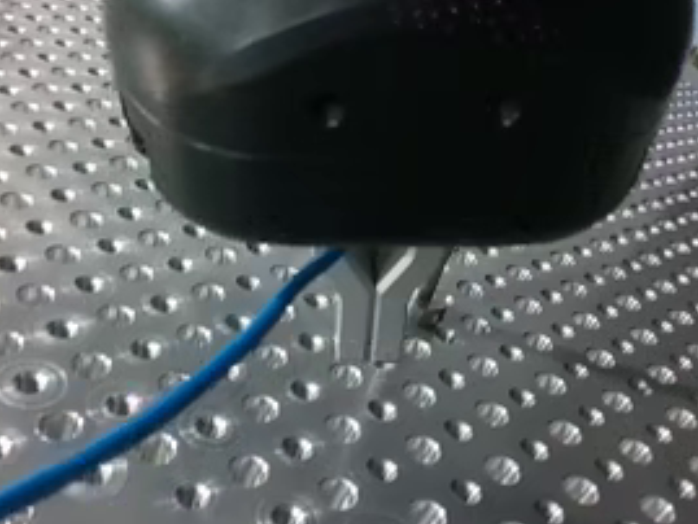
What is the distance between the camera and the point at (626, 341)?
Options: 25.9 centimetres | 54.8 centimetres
25.9 centimetres
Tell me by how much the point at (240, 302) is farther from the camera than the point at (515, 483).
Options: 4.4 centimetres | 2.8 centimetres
2.8 centimetres
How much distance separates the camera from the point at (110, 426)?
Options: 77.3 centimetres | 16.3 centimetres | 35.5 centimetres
16.3 centimetres
